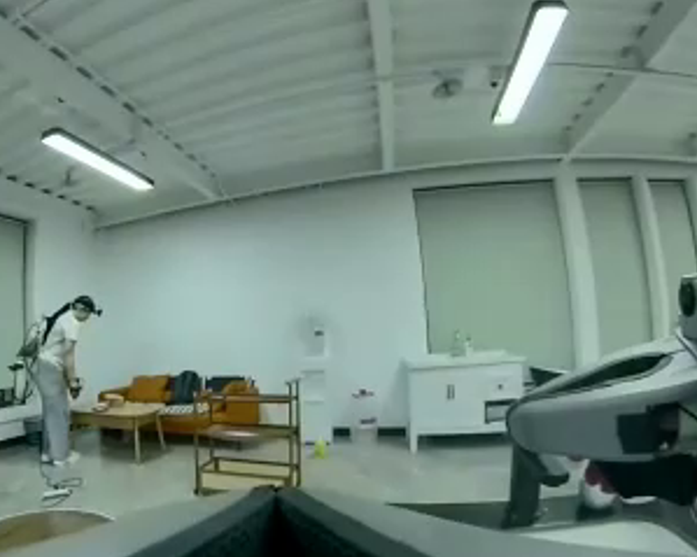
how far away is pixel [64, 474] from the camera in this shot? 1.94 m
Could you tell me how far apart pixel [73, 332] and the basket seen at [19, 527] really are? 1.98 m
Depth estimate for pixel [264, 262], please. 3.74 m
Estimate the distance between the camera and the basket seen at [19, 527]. 0.71 m
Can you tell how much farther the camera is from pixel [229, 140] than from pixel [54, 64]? 1.50 m
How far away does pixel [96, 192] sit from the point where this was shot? 3.46 m
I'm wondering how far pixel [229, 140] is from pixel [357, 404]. 2.76 m
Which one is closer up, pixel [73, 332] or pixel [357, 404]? pixel [73, 332]
